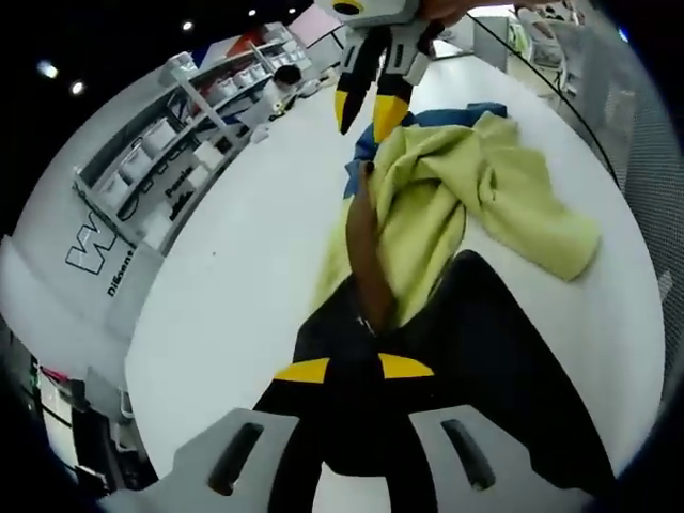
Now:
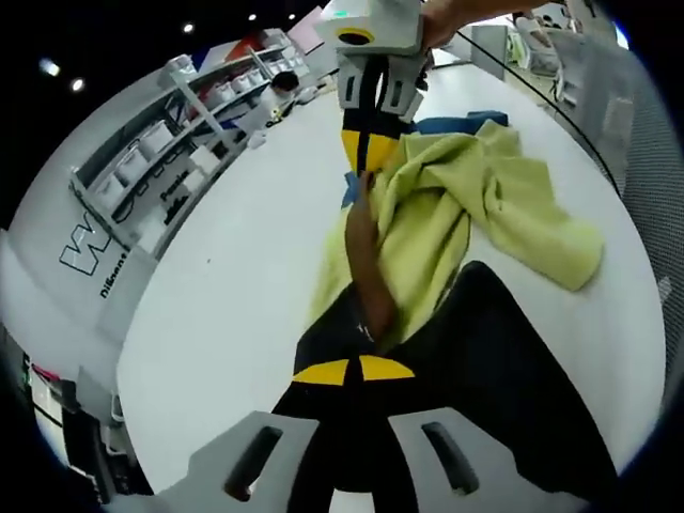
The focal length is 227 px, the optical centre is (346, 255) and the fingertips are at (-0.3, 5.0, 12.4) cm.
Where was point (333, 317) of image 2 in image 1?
[332, 309]
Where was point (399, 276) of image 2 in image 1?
[395, 265]
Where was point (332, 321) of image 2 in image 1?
[331, 313]
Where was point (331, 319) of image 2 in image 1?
[330, 310]
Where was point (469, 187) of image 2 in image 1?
[464, 178]
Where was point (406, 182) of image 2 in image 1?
[403, 173]
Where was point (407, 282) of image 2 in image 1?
[404, 272]
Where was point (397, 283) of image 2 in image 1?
[394, 273]
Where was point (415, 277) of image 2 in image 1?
[412, 266]
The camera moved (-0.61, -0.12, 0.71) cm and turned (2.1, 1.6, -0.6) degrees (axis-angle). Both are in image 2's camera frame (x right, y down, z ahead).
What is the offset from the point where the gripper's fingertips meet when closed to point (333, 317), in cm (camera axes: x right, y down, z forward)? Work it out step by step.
In image 1: (332, 309)
Lens distortion: small
Corrected for the turn = (332, 309) rotated by (-2.1, -1.6, 0.6) degrees = (325, 318)
Disparity in x = 325 - 333 = -8 px, too small to triangulate
Depth by eye ≈ 14.3 cm
Right of the camera = (x - centre x) * depth / focal length = (333 - 346) * 14.3 / 227 = -0.8 cm
Down from the camera = (y - centre y) * depth / focal length = (317 - 255) * 14.3 / 227 = 3.9 cm
Offset = (right, down, depth) - fingertips = (-0.8, 3.9, 14.3) - (-0.3, 5.0, 12.4) = (-0.5, -1.1, 1.9) cm
Would the fingertips close on that exact spot? no
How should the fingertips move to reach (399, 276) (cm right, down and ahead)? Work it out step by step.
In image 1: (395, 265)
Lens distortion: small
Corrected for the turn = (395, 265) rotated by (-2.1, -1.6, 0.6) degrees = (388, 274)
Disparity in x = 388 - 399 = -11 px
Pixels from centre = 388 - 346 = 42 px
Depth = (focal length * move right - pixels from centre * move ahead) / disparity = (227 * (-0.61) - 42 * 0.71) / (-11) = (-138.47 - 29.82) / (-11) = -168.29 / (-11) = 15.3 cm
Right of the camera = (x - centre x) * depth / focal length = (399 - 346) * 15.3 / 227 = 3.6 cm
Down from the camera = (y - centre y) * depth / focal length = (276 - 255) * 15.3 / 227 = 1.4 cm
Offset = (right, down, depth) - fingertips = (3.6, 1.4, 15.3) - (-0.3, 5.0, 12.4) = (3.9, -3.6, 2.9) cm
Would the fingertips close on that exact spot? no
